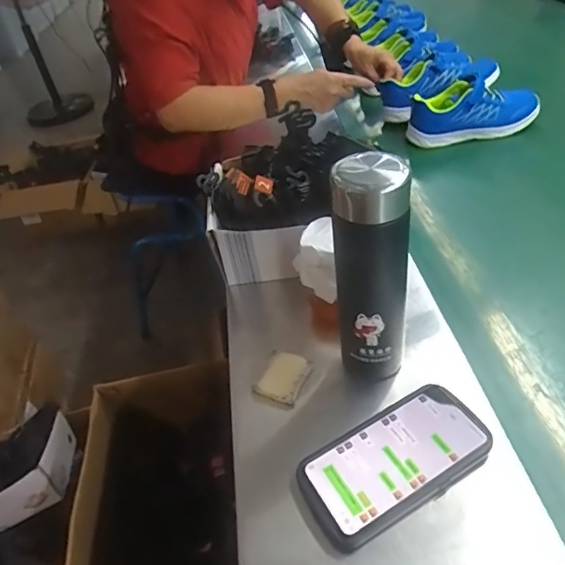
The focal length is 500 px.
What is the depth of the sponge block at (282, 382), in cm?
51.6
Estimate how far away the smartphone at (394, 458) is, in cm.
43.2
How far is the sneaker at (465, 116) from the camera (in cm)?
89.1
